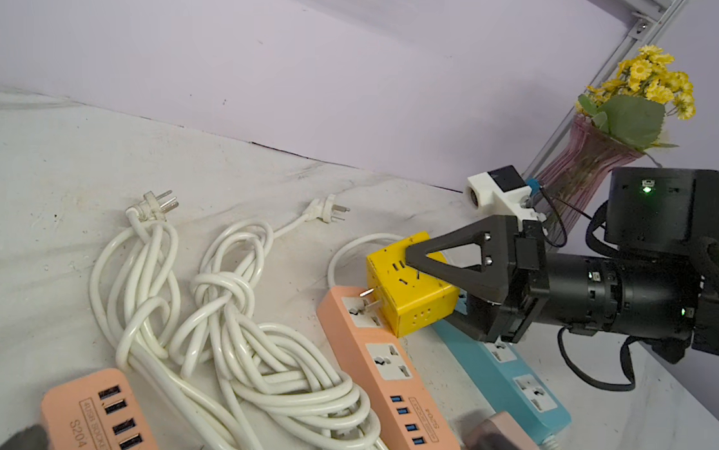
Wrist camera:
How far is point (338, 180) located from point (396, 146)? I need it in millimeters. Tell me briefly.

distance from point (338, 180) to point (396, 146) is roughly 139mm

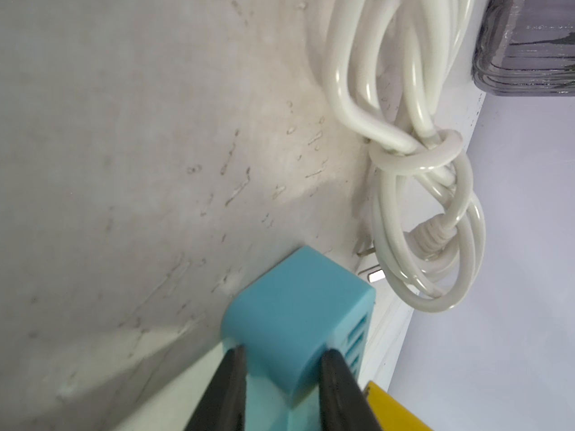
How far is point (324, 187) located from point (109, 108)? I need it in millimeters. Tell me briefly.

distance from point (324, 187) to point (109, 108) is roughly 87mm

